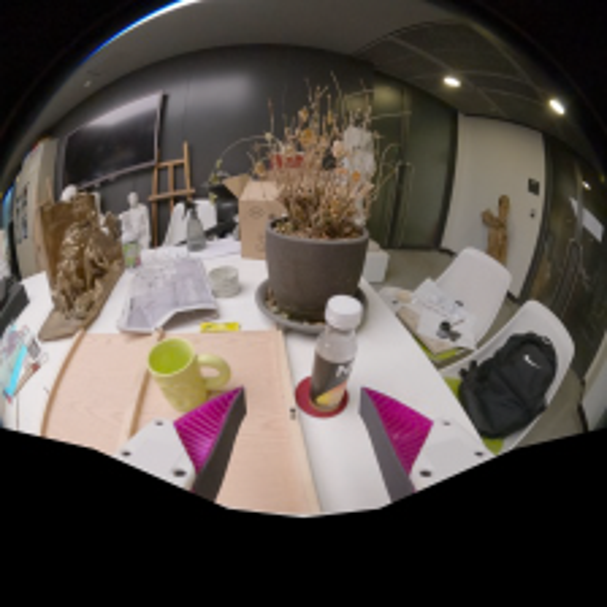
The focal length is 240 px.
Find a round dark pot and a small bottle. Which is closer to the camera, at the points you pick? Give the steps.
Round dark pot: pixel (304, 275), depth: about 44.9 cm
Small bottle: pixel (337, 345), depth: about 27.6 cm
Comparison: 27.6 < 44.9
Closer: small bottle
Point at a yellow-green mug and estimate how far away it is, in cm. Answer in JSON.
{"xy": [174, 364], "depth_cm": 34.1}
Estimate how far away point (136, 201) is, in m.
1.72
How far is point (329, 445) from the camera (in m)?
0.30
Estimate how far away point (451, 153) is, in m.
2.67
